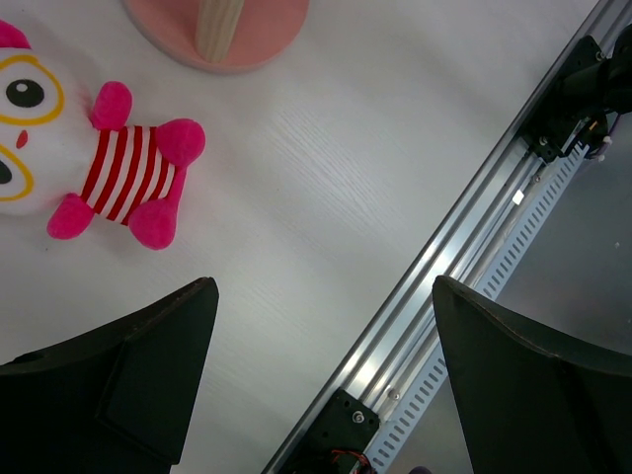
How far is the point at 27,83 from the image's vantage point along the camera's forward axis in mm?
257

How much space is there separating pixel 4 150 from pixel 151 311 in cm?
23.2

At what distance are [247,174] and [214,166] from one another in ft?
0.108

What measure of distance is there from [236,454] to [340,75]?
42.0 cm

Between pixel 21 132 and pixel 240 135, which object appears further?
pixel 240 135

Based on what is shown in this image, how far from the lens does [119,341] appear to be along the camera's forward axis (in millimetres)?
84

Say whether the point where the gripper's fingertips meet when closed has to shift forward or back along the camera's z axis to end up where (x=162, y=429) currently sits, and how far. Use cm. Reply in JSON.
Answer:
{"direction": "back", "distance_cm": 4.9}

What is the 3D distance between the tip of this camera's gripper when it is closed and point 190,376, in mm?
57

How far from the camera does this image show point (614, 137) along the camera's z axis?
0.596 m

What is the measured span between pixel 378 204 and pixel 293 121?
134mm

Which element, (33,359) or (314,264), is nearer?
(33,359)

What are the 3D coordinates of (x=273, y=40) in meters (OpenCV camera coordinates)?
(-0.047, -0.192, 0.374)

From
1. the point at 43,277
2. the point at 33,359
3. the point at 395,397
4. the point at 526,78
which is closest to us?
the point at 33,359

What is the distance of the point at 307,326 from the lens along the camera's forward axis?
421 mm

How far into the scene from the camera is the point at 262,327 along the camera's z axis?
0.403m

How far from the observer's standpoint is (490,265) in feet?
1.674

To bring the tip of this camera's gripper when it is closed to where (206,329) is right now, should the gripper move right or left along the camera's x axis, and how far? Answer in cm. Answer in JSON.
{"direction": "left", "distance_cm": 4.2}

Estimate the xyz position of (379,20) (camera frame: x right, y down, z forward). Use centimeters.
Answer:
(6.8, -25.1, 44.2)

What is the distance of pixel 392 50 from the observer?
44.9 cm

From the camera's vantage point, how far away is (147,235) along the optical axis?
0.301 meters

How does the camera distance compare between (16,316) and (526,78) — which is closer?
(16,316)

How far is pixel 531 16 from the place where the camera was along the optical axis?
1.730 feet

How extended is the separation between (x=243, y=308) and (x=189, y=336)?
28.2 cm

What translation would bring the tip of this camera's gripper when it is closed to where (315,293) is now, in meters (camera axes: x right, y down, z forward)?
(-0.007, 0.042, 0.274)

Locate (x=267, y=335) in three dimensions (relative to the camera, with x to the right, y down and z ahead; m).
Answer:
(-0.057, 0.102, 0.405)

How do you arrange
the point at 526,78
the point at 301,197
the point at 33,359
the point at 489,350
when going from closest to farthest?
the point at 33,359 → the point at 489,350 → the point at 301,197 → the point at 526,78

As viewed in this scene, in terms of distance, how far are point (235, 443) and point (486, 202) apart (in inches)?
16.39
